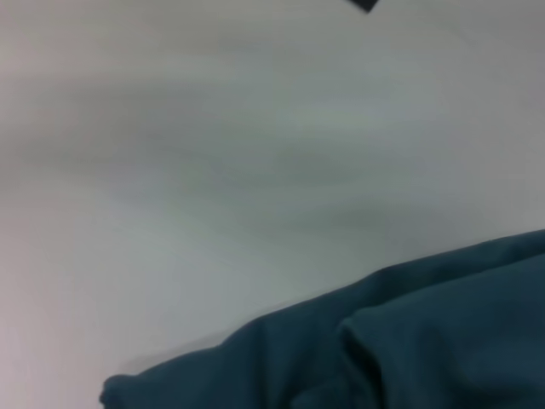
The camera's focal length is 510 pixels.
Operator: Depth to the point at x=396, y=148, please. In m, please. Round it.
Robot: 0.36 metres
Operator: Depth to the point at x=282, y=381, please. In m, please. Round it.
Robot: 0.23 metres
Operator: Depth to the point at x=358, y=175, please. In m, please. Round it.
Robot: 0.34 metres
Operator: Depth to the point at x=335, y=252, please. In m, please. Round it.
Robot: 0.29 metres
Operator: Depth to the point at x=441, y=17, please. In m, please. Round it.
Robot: 0.54 metres
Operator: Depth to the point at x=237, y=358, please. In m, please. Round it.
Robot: 0.24 metres
